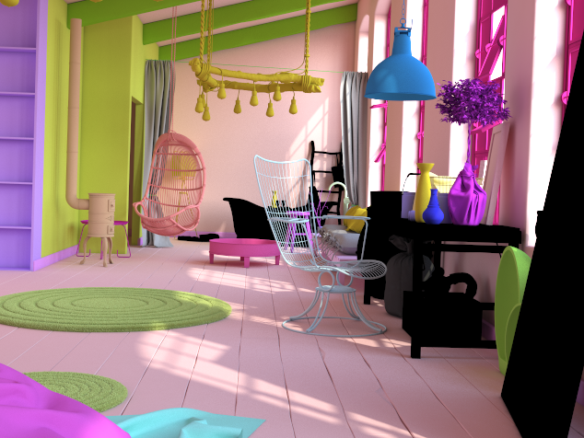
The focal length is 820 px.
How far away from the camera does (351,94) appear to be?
12316 millimetres

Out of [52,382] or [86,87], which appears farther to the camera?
[86,87]

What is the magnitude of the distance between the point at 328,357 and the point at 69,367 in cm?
150

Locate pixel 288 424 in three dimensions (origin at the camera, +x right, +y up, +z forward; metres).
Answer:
(-0.01, -0.89, 3.55)

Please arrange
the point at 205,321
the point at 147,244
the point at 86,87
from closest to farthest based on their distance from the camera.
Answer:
the point at 205,321 → the point at 86,87 → the point at 147,244

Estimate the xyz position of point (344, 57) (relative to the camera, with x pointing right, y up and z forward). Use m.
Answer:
(0.92, 2.80, 14.09)

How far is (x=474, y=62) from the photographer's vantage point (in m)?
7.02

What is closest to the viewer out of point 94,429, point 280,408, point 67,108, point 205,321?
point 94,429

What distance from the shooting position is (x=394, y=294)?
647 centimetres

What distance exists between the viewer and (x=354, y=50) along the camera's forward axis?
14096 millimetres

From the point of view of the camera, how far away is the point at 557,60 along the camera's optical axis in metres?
4.99

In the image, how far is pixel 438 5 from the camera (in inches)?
301

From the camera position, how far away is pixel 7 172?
8789mm

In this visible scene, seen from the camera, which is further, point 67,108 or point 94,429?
point 67,108

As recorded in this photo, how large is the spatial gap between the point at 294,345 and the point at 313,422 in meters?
1.65

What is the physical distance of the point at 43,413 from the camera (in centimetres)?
249

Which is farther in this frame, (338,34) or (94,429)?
(338,34)

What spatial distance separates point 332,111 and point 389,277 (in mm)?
7943

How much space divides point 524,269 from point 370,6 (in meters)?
8.52

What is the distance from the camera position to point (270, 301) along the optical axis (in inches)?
279

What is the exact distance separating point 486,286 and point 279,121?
28.6 feet

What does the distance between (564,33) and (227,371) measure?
2864 mm

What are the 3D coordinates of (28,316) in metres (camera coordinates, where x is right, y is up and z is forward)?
(-1.81, -0.67, 5.62)
